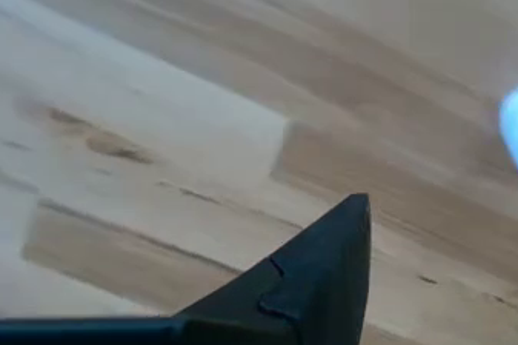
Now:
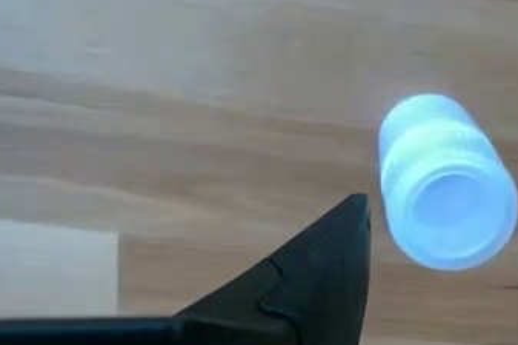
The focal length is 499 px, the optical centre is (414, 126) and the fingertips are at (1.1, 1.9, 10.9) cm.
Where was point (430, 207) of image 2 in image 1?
out of view
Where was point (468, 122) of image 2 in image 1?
out of view
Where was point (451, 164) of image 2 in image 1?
out of view
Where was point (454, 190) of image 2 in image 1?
out of view
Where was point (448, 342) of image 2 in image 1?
[495, 276]
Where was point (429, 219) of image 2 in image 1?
out of view
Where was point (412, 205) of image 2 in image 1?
out of view
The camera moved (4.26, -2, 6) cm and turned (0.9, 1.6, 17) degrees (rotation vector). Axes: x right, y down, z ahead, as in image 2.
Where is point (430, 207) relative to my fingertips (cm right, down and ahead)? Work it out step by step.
Match in image 1: out of view, so can't triangulate
Depth ≈ 11.9 cm
Right of the camera = (x − centre x) × depth ÷ focal length = (430 − 414) × 11.9 ÷ 499 = 0.4 cm
Down from the camera = (y − centre y) × depth ÷ focal length = (207 − 126) × 11.9 ÷ 499 = 1.9 cm
From the fingertips = (right, down, depth) − fingertips = (0.4, 1.9, 11.9) − (1.1, 1.9, 10.9) = (-0.7, 0.0, 1.0) cm
Between the fingers? maybe
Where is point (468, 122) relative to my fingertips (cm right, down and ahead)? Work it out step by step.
Match in image 1: out of view, so can't triangulate
Depth ≈ 15.9 cm
Right of the camera = (x − centre x) × depth ÷ focal length = (468 − 414) × 15.9 ÷ 499 = 1.7 cm
Down from the camera = (y − centre y) × depth ÷ focal length = (122 − 126) × 15.9 ÷ 499 = -0.1 cm
From the fingertips = (right, down, depth) − fingertips = (1.7, -0.1, 15.9) − (1.1, 1.9, 10.9) = (0.6, -2.0, 5.0) cm
Between the fingers? no
